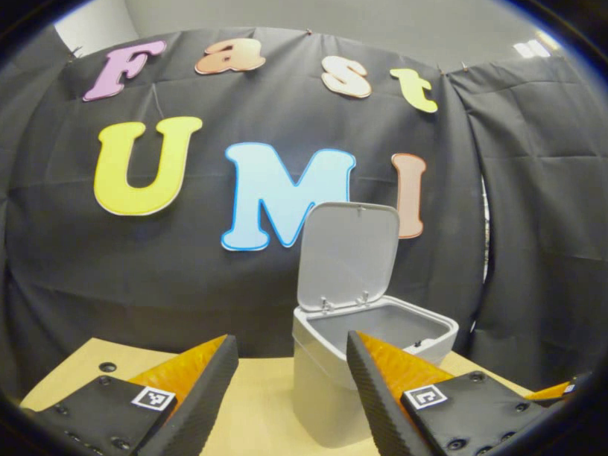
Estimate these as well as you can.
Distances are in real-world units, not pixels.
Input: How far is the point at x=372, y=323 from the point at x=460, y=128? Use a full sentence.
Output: Measured in 3D, the distance from the point at x=372, y=323 to the point at x=460, y=128 is 107.6 cm.
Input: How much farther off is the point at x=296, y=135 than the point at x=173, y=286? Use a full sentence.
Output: Measured from the camera, the point at x=296, y=135 sits behind the point at x=173, y=286 by 13.2 cm.
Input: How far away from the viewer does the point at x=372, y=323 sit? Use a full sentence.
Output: The point at x=372, y=323 appears at a camera distance of 44.4 cm.
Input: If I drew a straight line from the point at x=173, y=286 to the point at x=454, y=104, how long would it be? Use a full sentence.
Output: The real-world distance between the point at x=173, y=286 and the point at x=454, y=104 is approximately 148.8 cm.
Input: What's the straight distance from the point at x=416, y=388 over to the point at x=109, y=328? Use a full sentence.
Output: A string stretched from the point at x=416, y=388 to the point at x=109, y=328 would measure 84.5 cm.
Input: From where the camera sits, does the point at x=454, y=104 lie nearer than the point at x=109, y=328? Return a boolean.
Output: false
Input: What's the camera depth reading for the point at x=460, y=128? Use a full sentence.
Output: In camera coordinates, the point at x=460, y=128 has a depth of 87.3 cm.
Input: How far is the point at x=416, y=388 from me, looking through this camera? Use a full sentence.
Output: The depth of the point at x=416, y=388 is 7.1 cm.
